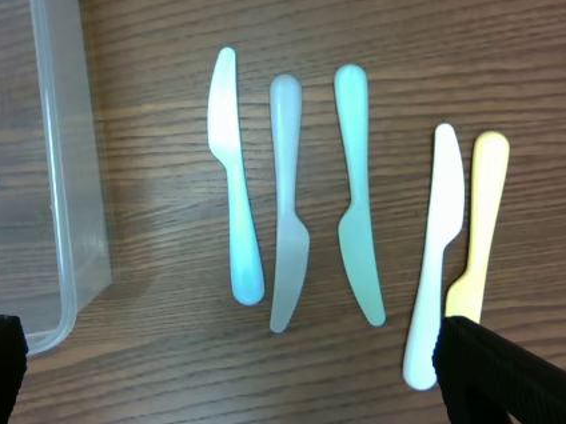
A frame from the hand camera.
### How much do the fingers need to go left or right to get in line with the white plastic utensil at <447, 172>? Answer in centimeters. Positive means right.
14.9

### In gripper-forward terms, how far away is the white plastic utensil at <447, 172> from the tips? Answer in centimeters.
19.5

